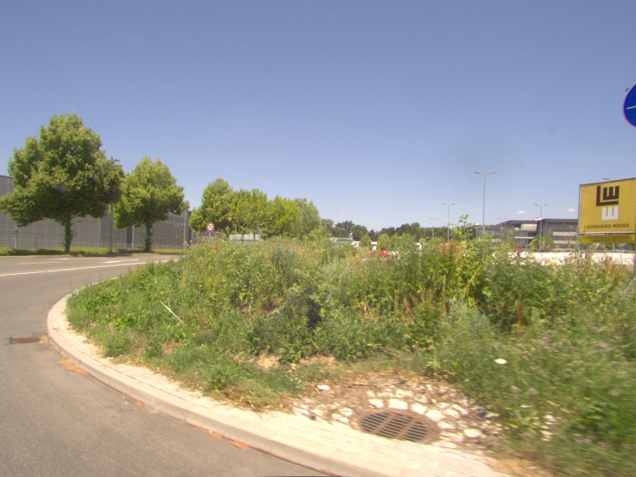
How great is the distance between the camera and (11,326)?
7.40m

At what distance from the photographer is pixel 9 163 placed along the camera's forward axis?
2623 centimetres

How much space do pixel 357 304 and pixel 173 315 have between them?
354 cm

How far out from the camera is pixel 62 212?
1134 inches

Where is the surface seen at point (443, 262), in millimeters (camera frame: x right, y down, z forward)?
(2285, 428, 7223)

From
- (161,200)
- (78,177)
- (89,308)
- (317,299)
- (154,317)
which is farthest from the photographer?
(161,200)

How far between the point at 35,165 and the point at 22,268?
1328cm

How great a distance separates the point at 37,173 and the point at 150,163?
12816 millimetres

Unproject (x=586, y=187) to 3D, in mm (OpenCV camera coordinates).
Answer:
(6739, -1225, 10082)

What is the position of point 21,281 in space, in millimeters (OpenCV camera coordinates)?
(-10912, 1532, 13944)

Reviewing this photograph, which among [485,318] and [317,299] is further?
[485,318]

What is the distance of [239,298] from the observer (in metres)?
7.52

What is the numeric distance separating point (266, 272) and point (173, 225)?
200 ft

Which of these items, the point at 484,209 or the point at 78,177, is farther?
the point at 484,209

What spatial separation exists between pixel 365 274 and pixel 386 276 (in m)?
0.91

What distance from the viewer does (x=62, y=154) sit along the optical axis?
27502 mm

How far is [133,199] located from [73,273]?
2024cm

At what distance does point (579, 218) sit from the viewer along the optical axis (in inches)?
402

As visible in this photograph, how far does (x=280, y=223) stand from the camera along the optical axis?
6237 centimetres

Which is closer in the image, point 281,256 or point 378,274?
point 378,274

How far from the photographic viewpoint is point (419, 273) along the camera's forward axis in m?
7.20

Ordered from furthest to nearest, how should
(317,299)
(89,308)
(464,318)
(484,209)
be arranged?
(484,209), (89,308), (464,318), (317,299)

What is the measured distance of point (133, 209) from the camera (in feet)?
122
